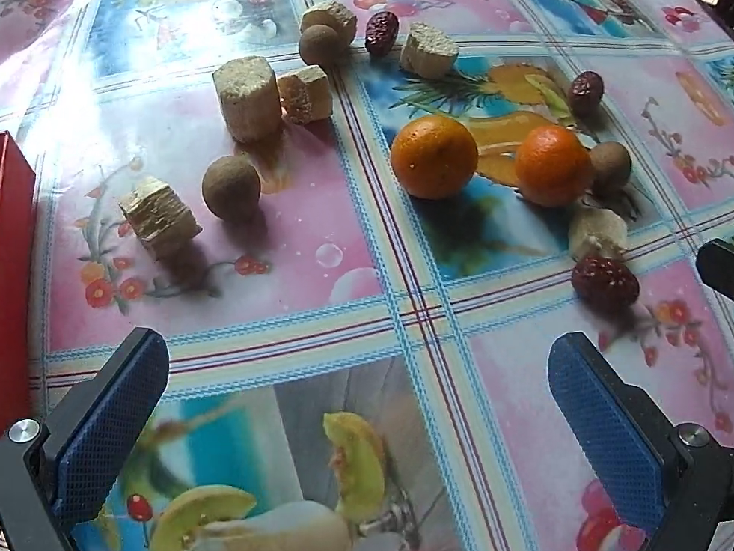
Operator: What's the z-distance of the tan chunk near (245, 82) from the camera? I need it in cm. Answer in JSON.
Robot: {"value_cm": 18.1}
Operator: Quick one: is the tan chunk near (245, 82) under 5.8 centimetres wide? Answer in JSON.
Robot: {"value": true}
